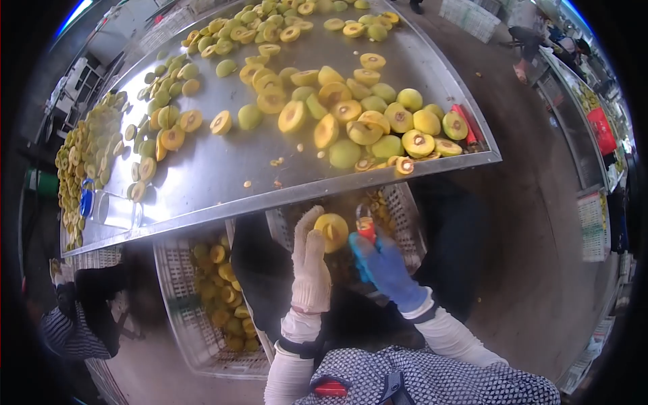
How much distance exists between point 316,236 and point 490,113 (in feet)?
4.366

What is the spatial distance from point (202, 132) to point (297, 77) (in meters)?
0.280

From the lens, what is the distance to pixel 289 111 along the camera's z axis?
39.0cm

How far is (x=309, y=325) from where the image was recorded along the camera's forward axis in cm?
29.9

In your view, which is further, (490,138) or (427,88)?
(427,88)

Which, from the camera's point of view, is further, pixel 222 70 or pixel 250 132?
pixel 222 70

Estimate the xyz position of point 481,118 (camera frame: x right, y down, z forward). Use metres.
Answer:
(0.350, -0.203, 0.339)

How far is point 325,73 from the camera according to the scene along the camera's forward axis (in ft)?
1.260

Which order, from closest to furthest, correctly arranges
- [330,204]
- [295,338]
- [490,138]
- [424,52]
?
[295,338]
[490,138]
[424,52]
[330,204]

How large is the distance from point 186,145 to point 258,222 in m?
0.295

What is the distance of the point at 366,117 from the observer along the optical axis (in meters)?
0.342

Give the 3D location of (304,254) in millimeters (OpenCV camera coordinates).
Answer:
(-33, 69, 302)

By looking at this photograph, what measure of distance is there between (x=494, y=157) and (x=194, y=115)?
720 millimetres

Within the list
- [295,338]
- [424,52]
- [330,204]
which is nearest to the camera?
[295,338]

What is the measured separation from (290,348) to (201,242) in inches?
24.07

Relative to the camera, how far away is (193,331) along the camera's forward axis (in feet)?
1.750

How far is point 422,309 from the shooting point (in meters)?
0.276

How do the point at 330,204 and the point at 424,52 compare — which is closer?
the point at 424,52

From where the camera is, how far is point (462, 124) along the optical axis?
35.6cm

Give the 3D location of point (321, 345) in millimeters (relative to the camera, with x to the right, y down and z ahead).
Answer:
(-9, 249, 314)

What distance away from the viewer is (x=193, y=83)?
1.529ft

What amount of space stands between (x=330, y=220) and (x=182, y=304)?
0.667 metres

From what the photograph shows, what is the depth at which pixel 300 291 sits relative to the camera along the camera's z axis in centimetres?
30.1
